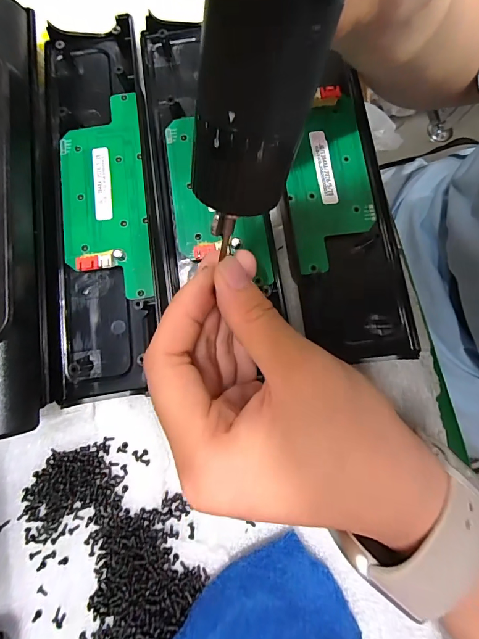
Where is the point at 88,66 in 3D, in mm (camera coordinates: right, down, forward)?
(-108, -181, 228)

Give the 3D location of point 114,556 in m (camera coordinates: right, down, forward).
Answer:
(-0.067, 0.122, 0.222)

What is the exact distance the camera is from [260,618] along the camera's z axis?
0.220 meters

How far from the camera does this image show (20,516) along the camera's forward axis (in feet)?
0.735

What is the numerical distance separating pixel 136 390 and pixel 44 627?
0.127 metres

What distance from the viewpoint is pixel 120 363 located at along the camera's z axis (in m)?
0.224

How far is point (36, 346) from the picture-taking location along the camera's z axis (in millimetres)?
192

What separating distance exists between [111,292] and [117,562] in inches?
5.73

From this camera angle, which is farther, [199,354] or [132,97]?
[132,97]

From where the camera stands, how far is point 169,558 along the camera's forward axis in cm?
22.5

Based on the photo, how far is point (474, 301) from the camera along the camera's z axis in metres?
0.263

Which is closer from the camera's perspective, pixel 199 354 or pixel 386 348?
pixel 199 354

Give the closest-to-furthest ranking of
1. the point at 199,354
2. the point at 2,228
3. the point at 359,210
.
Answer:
the point at 199,354, the point at 2,228, the point at 359,210

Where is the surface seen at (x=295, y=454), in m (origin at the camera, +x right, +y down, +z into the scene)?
(0.018, 0.041, 0.127)

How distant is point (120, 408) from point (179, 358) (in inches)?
4.28

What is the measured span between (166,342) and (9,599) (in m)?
0.191

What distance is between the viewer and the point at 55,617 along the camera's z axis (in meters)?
0.226

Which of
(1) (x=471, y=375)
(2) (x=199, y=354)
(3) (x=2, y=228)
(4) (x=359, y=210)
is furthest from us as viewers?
(1) (x=471, y=375)

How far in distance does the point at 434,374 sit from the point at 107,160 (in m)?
0.243

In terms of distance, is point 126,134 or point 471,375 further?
point 471,375

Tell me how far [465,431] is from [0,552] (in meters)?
0.365

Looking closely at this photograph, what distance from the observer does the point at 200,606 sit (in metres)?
0.217

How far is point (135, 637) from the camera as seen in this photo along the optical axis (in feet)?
0.721
